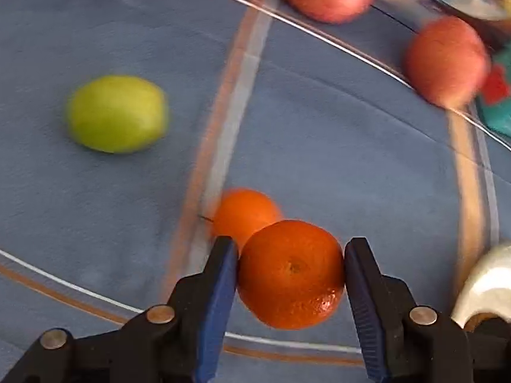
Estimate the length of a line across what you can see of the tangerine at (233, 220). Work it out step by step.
True size ~ 3.3 cm
Edges: (214, 236), (266, 196)
Size in pixels = sqrt((266 - 214)**2 + (236 - 196)**2) = 66 px
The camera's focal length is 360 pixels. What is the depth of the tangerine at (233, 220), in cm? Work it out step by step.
Distance from the camera = focal length * true size / size in pixels = 360 * 3.3 / 66 = 18.0 cm
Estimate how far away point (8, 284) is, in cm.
12.9
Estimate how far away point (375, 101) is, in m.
0.28
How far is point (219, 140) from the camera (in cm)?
20.9
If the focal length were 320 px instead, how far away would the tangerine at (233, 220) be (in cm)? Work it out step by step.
Distance from the camera = focal length * true size / size in pixels = 320 * 3.3 / 66 = 16.0 cm
